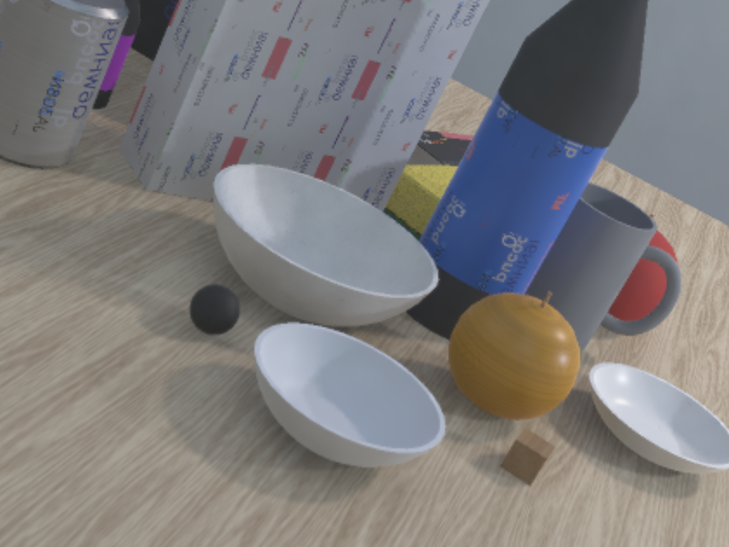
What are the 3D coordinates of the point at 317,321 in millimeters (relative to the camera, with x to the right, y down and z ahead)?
(-27, 28, 774)

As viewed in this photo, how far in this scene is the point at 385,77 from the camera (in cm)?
89.4

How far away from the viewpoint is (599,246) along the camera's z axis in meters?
0.897

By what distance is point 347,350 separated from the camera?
2.385ft

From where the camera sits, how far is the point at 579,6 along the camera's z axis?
79.9 centimetres

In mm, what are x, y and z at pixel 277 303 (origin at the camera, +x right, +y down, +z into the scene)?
(-50, 17, 769)

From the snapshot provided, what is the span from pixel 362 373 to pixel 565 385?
0.123 m

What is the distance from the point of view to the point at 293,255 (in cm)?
85.3

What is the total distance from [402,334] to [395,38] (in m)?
0.197

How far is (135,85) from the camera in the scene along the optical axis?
1013 millimetres

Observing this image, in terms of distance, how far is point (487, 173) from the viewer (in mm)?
825

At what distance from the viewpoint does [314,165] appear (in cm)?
90.8
